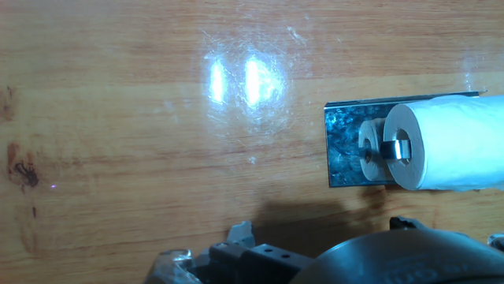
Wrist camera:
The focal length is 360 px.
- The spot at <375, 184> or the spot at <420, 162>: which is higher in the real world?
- The spot at <420, 162>.
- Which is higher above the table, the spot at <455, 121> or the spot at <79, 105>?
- The spot at <455, 121>.
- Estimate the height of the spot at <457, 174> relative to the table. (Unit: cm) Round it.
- About 11 cm.
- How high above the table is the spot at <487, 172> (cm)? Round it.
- About 11 cm.
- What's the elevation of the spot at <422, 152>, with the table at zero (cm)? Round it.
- About 11 cm.
